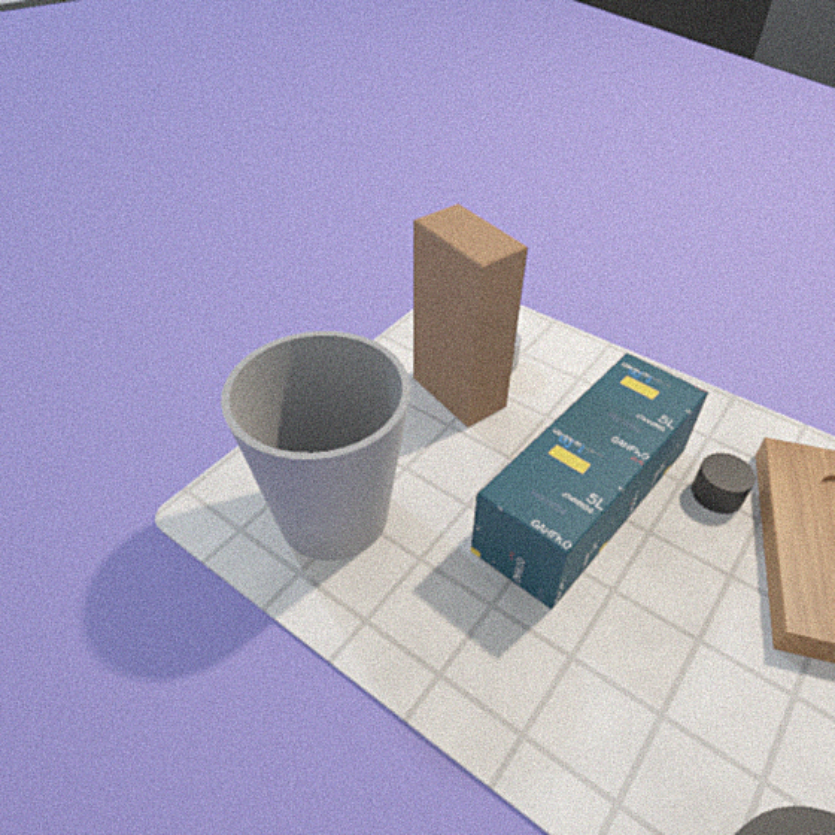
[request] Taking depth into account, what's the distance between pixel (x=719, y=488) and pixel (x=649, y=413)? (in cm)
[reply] 4.7
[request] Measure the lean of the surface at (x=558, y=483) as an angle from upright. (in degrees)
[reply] 90
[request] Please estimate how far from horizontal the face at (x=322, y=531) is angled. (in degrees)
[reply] 82
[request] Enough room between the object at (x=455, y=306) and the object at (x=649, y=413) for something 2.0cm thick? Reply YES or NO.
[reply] YES.
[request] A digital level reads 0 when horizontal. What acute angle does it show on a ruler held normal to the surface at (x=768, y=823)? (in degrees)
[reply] 90
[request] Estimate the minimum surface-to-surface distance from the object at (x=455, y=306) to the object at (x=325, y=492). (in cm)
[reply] 5.0
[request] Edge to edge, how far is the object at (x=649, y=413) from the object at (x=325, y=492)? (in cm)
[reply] 3.5
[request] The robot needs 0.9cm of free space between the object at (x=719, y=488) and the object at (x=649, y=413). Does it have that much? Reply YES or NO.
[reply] YES.
